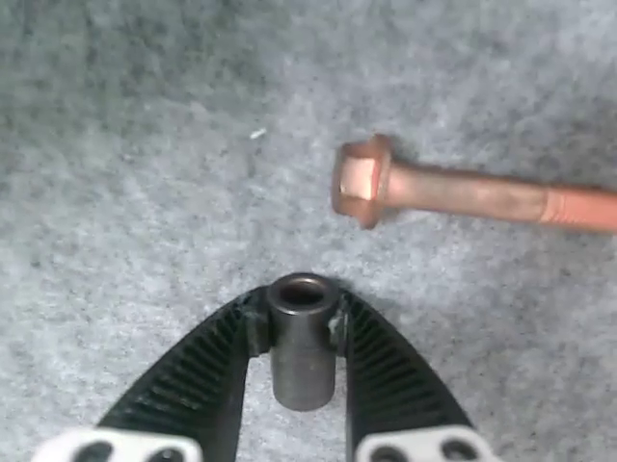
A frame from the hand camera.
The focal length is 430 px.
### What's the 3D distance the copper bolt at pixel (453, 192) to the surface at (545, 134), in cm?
2.5 centimetres

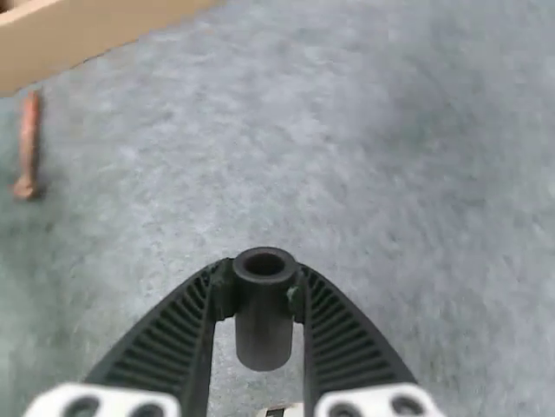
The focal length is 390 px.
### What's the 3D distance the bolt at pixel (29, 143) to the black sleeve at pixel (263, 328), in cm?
24.8 centimetres

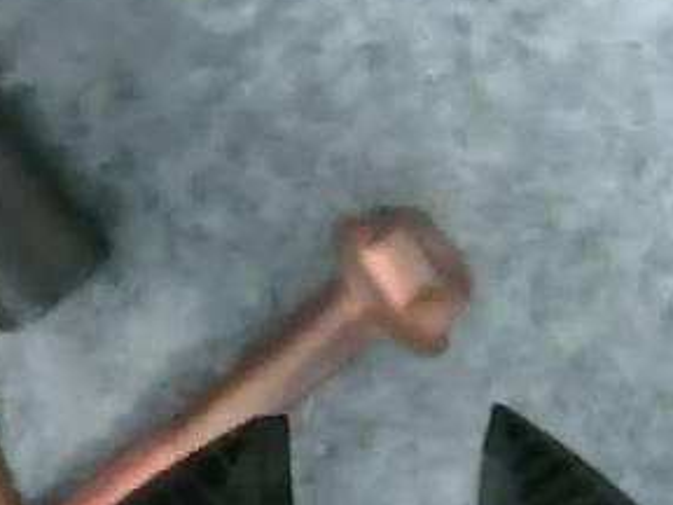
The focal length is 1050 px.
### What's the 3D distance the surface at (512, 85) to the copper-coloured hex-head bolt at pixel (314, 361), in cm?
4.4 centimetres

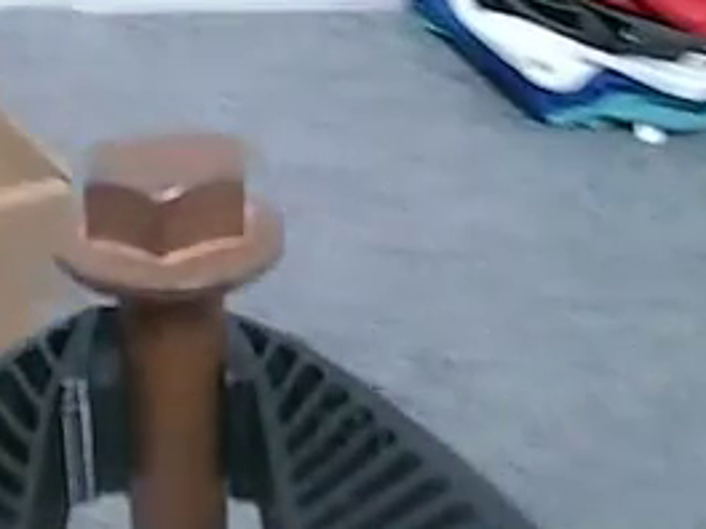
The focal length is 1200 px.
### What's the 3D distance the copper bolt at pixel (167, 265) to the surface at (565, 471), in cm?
35.5 centimetres

